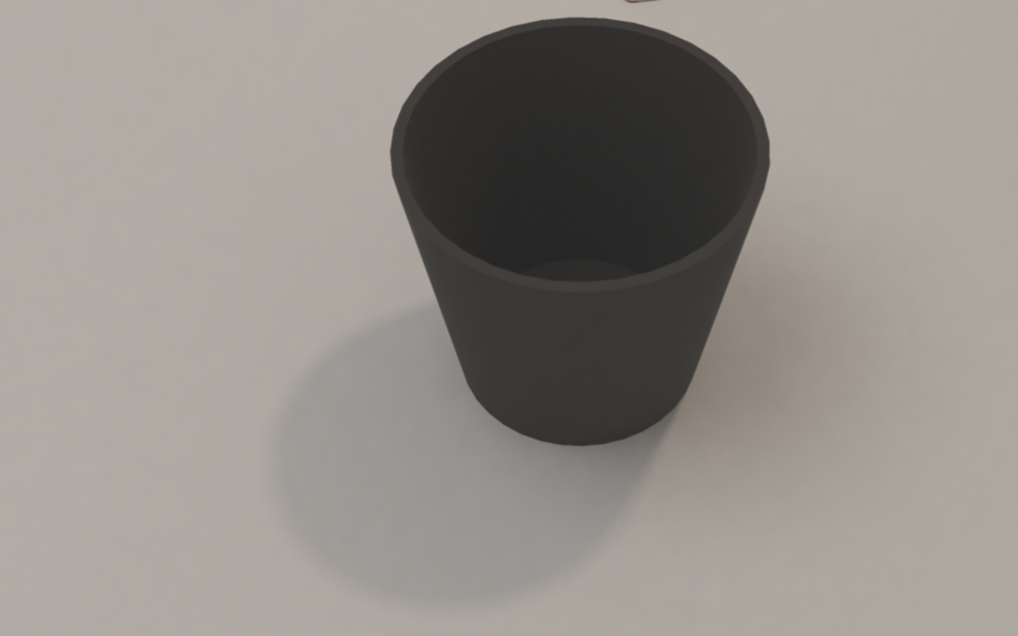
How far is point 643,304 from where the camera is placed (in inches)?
18.24

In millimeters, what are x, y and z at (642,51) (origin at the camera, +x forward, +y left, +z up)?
(509, -33, 67)

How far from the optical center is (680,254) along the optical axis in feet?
1.76

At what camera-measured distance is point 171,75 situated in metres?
0.61

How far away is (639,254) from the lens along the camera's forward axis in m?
0.55

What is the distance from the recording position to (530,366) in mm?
489

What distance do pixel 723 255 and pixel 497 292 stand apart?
5.3 centimetres

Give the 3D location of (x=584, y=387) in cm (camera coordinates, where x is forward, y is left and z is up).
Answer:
(49.4, -1.9, -1.7)

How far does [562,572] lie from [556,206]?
0.339 feet

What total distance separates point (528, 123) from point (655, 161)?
0.04 meters

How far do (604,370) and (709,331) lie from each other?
0.119ft

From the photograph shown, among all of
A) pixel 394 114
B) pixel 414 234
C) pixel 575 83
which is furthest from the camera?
pixel 394 114

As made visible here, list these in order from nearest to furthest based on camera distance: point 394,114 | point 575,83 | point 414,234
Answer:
point 414,234 < point 575,83 < point 394,114

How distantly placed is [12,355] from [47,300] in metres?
0.02

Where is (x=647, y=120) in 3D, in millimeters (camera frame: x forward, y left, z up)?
(522, -36, 51)

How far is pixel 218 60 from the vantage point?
2.023ft

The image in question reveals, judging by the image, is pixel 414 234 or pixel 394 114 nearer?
pixel 414 234

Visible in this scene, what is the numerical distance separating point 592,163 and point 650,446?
0.251 ft

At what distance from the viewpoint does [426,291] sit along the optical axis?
55.7 cm

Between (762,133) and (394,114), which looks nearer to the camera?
(762,133)

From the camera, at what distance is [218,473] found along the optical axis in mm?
520

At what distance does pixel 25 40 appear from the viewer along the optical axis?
624mm

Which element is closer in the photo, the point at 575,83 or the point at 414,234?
the point at 414,234
